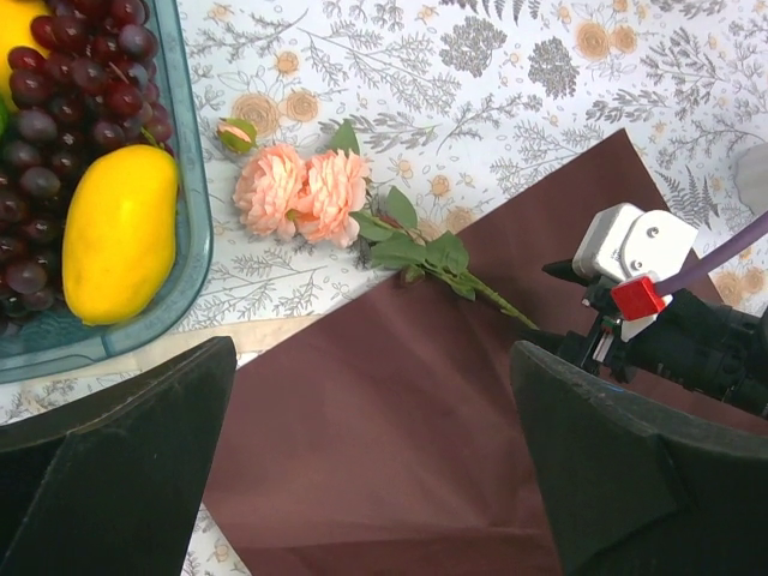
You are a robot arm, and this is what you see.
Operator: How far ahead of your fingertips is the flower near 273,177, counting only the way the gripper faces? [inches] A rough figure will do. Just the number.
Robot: 8
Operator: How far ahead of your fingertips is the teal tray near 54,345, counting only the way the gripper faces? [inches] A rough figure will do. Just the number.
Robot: 3
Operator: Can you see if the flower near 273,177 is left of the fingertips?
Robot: Yes
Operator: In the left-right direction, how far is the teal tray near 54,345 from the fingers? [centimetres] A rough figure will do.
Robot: 21 to the left
